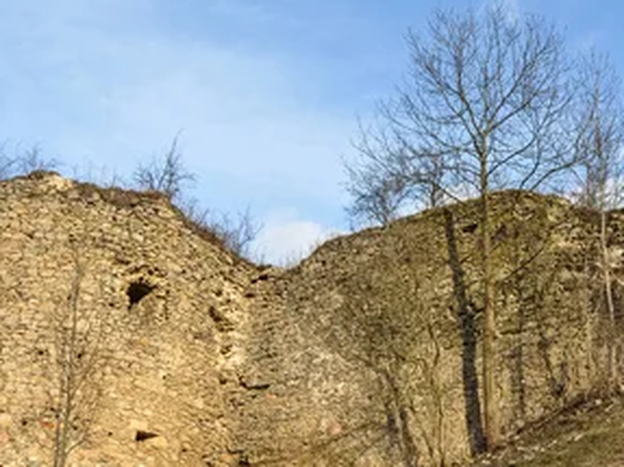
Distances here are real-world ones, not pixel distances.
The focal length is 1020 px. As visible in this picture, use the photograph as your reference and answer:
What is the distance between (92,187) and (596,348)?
7.39 m

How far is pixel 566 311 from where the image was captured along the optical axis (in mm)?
13384

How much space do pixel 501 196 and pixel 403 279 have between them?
1.87 metres

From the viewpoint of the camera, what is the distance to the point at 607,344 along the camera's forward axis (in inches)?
507

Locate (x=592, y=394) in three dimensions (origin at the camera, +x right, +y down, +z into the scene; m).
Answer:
(3.48, 2.00, 12.35)

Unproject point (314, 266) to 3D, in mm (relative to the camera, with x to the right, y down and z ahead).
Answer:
(44, 515, 16073)

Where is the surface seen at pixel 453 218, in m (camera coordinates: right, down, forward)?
(2.08, -0.22, 14.94)

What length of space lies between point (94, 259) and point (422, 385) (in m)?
4.87

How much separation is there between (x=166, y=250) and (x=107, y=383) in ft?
7.97

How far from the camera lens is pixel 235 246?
3014cm

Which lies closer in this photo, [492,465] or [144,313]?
[492,465]

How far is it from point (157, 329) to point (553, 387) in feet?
18.5

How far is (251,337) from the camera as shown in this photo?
16103 mm

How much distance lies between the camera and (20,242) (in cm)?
1418

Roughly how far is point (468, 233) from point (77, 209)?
5.53 meters

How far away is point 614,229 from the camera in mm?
13778

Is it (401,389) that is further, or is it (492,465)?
(401,389)

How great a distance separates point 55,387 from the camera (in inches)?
527

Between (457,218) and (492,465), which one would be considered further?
(457,218)

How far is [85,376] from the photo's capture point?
1357cm

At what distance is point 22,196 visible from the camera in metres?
14.5
